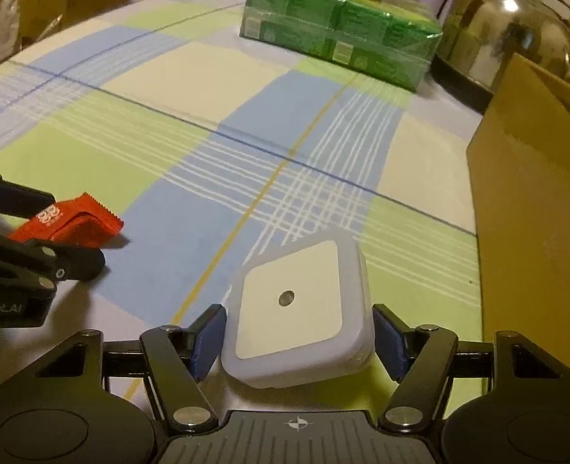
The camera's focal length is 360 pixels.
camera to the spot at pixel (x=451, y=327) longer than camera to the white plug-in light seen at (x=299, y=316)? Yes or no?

yes

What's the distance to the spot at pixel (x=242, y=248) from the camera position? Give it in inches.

8.5 in

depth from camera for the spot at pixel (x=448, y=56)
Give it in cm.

46.3 cm

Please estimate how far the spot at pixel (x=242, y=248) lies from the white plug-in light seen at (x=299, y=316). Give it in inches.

3.9 in

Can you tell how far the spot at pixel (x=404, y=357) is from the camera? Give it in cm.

9.6 cm

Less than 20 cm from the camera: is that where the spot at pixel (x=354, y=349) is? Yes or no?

yes

